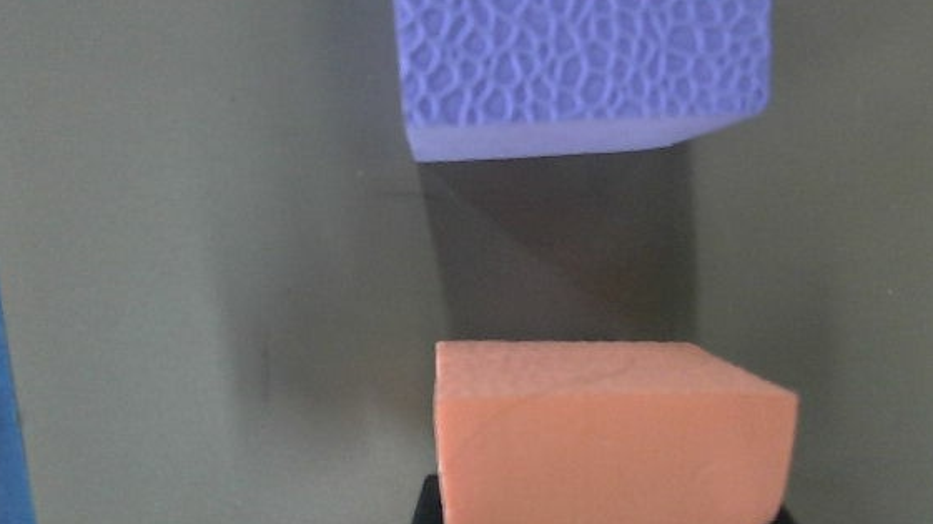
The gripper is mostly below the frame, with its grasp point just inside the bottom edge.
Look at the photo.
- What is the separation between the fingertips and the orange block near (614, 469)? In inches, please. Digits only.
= 1.4
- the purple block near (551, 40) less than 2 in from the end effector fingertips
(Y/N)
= N.
